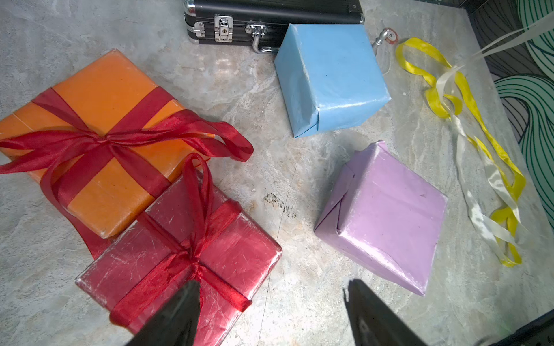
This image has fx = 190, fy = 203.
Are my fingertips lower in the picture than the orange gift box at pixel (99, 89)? yes
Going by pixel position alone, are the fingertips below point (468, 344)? no
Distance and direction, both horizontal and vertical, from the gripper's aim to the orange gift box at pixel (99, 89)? left by 17.4 centimetres and up by 7.3 centimetres
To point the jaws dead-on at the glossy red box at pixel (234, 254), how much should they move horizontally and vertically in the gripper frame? left by 3.9 centimetres and down by 6.5 centimetres
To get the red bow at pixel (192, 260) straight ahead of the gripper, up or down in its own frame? down
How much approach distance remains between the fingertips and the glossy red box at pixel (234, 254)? 7.8 centimetres
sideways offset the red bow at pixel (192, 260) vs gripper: left by 7.3 centimetres
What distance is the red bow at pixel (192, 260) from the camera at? 17.5 centimetres
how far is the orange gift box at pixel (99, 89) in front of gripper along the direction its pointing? 14.7 centimetres
